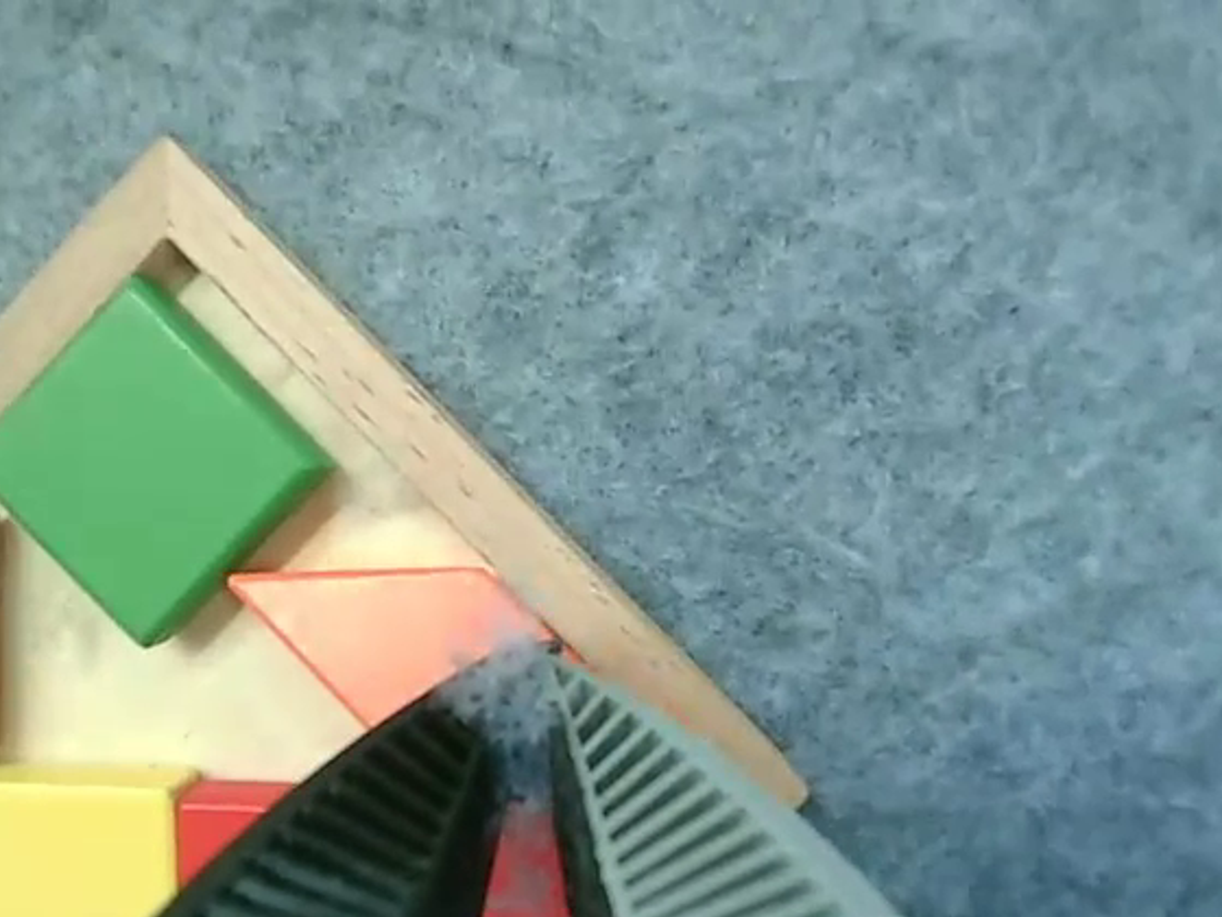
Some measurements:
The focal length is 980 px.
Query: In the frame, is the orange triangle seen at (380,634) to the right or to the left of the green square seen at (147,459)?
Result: right
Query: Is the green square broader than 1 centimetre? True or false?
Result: True
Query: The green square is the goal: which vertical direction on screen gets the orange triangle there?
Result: up
